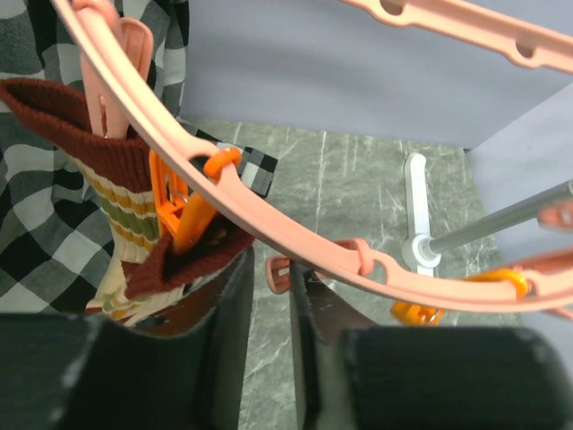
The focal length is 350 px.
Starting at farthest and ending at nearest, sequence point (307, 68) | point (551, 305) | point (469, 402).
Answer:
point (307, 68)
point (551, 305)
point (469, 402)

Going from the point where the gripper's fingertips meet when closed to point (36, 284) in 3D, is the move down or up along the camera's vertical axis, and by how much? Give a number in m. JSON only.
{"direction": "down", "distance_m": 0.054}

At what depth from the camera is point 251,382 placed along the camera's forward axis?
41.7cm

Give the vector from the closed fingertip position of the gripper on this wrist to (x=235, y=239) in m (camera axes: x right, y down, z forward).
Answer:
(-0.015, -0.008, 0.003)

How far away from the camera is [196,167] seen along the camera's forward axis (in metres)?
0.11

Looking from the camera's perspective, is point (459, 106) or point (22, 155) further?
point (459, 106)

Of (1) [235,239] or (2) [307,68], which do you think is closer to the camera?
(1) [235,239]

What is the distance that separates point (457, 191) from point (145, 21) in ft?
1.99

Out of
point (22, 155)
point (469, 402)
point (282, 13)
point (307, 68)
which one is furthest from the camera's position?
point (307, 68)

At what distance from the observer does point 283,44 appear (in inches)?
17.04

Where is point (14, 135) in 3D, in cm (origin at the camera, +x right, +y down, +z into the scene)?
(-20.9, -6.3, 26.7)

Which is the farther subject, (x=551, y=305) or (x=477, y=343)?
(x=551, y=305)

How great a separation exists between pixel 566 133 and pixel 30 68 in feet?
2.40

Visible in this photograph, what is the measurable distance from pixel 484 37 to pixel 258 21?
31.4cm

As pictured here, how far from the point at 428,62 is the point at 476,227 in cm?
24.1

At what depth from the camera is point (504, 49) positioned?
0.488 ft

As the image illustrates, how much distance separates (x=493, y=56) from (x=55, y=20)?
1.766ft

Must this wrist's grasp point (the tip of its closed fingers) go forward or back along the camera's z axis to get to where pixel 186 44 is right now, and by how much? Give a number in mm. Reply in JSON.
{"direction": "forward", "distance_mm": 187}

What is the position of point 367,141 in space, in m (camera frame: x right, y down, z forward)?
(0.149, -0.138, 0.636)

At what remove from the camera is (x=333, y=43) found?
44.2 cm

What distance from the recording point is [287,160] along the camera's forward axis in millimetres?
557

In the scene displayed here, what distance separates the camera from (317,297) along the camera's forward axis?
0.312 ft

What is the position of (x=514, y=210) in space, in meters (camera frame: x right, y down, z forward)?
(0.269, -0.007, 0.407)

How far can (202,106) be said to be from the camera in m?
0.51

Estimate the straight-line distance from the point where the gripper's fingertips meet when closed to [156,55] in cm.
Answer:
25.6

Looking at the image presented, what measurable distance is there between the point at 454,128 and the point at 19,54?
2.184ft

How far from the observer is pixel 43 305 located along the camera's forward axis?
0.37 meters
